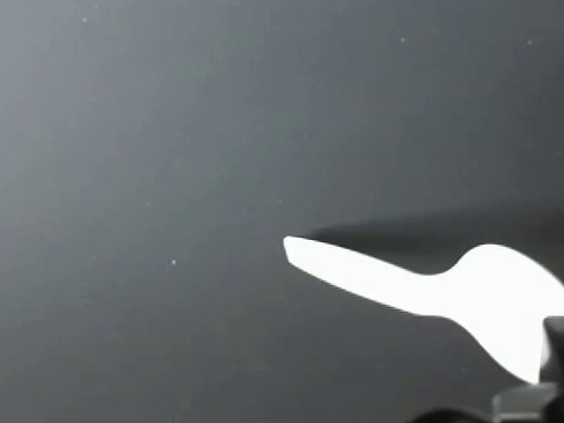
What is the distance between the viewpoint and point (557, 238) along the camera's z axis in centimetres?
26.0

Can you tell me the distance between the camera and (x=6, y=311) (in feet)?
1.16

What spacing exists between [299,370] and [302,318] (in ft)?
0.07

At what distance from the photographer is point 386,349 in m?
0.30

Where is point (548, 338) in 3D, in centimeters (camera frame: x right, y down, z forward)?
(4.9, 2.4, 15.2)

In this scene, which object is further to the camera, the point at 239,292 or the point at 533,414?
the point at 239,292

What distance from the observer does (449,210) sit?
270 mm

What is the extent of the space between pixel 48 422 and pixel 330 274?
0.15 m

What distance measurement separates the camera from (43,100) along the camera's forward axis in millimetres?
313

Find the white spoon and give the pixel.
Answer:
[490, 299]

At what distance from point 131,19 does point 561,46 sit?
0.14 metres

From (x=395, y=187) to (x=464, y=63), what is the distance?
4.6 cm

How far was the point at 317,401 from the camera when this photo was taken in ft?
1.03

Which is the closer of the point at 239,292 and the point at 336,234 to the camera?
the point at 336,234

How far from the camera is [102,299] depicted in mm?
334

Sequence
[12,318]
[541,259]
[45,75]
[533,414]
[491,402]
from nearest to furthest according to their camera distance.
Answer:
[533,414] < [541,259] < [491,402] < [45,75] < [12,318]

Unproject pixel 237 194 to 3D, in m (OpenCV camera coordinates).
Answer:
(-0.014, -0.006, 0.298)

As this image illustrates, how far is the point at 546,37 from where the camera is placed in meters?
0.24
